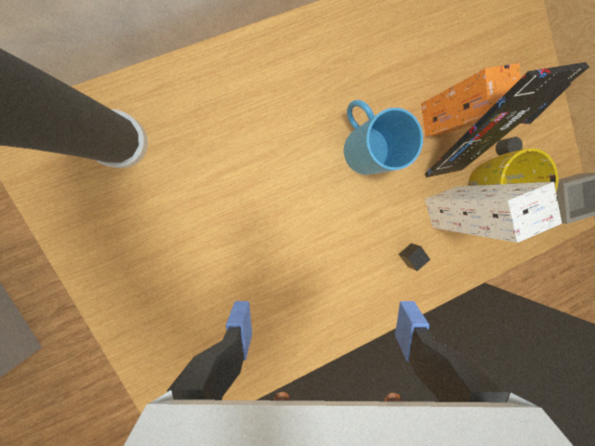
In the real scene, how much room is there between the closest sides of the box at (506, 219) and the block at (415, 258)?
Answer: 5.6 centimeters
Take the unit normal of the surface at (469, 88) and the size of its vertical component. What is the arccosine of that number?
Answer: 90°
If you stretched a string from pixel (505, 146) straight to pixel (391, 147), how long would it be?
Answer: 24.4 centimeters
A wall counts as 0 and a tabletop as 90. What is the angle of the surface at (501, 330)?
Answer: 0°
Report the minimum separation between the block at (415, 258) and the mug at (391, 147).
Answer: 16.3 centimeters
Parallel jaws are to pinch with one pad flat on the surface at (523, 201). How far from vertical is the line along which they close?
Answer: 1°
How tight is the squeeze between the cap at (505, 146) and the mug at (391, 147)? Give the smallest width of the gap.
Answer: 24.0 centimeters
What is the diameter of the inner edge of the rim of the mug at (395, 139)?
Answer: 8.5 centimeters
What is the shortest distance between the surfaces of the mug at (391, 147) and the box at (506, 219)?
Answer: 11.2 centimeters
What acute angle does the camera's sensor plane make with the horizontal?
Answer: 11°
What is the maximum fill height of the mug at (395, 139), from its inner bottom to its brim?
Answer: 10.2 centimeters
